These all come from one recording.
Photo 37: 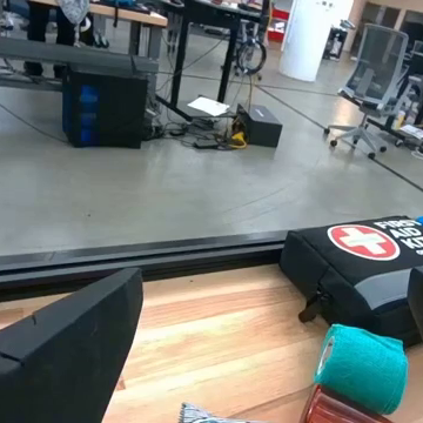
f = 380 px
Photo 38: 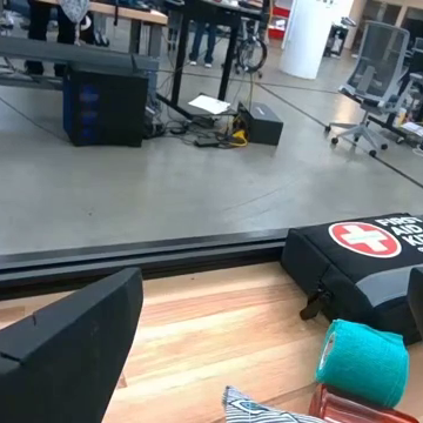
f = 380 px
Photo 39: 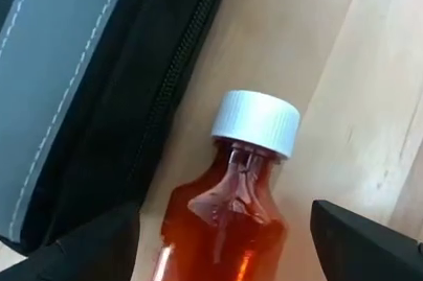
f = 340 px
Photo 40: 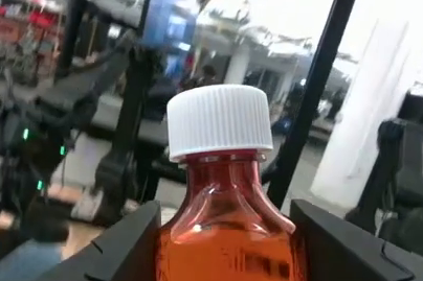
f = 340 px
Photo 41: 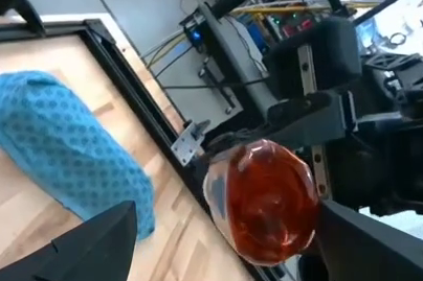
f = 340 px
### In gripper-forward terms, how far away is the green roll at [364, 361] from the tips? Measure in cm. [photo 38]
Moving straight along its axis, the tool tip reaches the level of the green roll at [364, 361] after 10.7 centimeters.

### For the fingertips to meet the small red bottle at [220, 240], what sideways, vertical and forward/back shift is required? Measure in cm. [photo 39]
Seen from the gripper's frame, the fingertips reach the small red bottle at [220, 240] by moving 0.3 centimeters left, 1.1 centimeters down and 0.1 centimeters forward.

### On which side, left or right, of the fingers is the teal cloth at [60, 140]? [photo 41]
To grasp the teal cloth at [60, 140], the jaws have to slide left.

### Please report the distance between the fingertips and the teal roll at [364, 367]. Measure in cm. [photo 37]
Distance from the claw tips to the teal roll at [364, 367] is estimated at 17.8 centimeters.

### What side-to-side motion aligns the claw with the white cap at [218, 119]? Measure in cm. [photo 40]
The off-center distance of the white cap at [218, 119] from the gripper centerline is 0.4 centimeters left.

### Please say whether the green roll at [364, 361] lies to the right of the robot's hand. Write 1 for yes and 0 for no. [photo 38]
1

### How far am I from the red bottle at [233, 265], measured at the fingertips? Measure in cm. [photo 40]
The distance separating the red bottle at [233, 265] from the fingertips is 3.0 centimeters.

